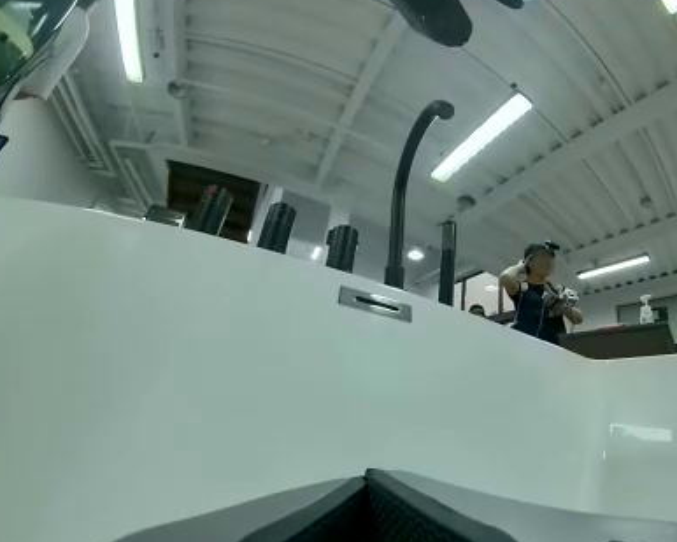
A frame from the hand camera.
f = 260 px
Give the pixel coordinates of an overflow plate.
(374, 302)
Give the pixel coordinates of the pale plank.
Not in the image
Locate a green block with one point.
Green block not visible
